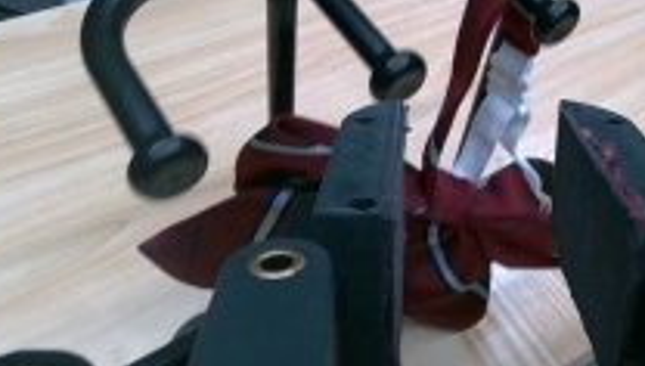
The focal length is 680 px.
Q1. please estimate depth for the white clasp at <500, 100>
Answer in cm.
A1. 20.1 centimeters from the camera.

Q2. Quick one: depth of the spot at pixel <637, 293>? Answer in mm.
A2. It's about 73 millimeters away.

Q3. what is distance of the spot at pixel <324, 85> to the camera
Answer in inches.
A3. 15.6 inches from the camera.

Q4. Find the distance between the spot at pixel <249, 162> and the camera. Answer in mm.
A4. It's roughly 193 millimeters from the lens.

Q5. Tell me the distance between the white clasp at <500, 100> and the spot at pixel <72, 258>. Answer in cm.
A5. Just about 21.3 centimeters.

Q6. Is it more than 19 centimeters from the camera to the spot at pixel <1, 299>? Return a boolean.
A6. true

